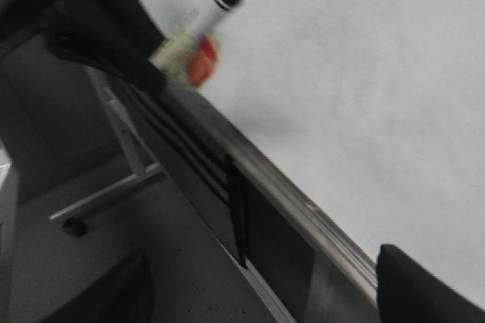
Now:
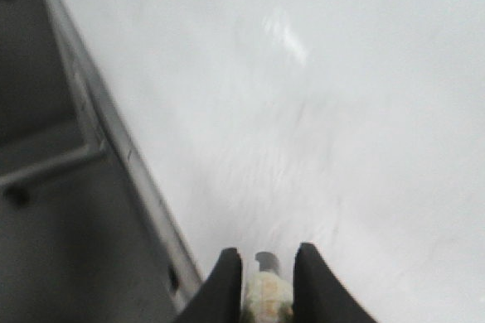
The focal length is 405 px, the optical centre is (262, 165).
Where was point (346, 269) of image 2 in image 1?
[428, 78]
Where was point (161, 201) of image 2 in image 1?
[209, 101]
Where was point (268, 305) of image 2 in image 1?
moved
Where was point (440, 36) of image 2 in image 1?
out of view
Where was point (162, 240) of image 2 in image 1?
[217, 137]
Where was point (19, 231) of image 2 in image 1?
[80, 261]
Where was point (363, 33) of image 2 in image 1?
out of view
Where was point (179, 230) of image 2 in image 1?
[232, 121]
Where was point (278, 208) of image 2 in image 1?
[336, 51]
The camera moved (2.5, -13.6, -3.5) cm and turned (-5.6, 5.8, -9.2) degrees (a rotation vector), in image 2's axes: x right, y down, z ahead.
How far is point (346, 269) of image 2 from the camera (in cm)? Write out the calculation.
Same point in image 1: (428, 78)
Lens distortion: small
With the camera's turn undone = (428, 78) rotated by (5.6, -5.8, 9.2) degrees = (400, 64)
Shift in y = 64 - 269 = -205 px
Pixels from centre = 64 - 165 = -101 px
Depth = (focal length × move down - pixels from centre × move ahead) / shift = (405 × (-13.6) - (-101) × (-3.5)) / (-205) = (-5508 - 353.5) / (-205) = -5861.5 / (-205) = 28.6 cm
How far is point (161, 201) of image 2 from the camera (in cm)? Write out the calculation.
Same point in image 1: (209, 101)
Lens distortion: small
With the camera's turn undone = (209, 101) rotated by (5.6, -5.8, 9.2) degrees = (180, 47)
Shift in y = 47 - 201 = -154 px
Pixels from centre = 47 - 165 = -118 px
Depth = (focal length × move down - pixels from centre × move ahead) / shift = (405 × (-13.6) - (-118) × (-3.5)) / (-154) = (-5508 - 413) / (-154) = -5921 / (-154) = 38.4 cm
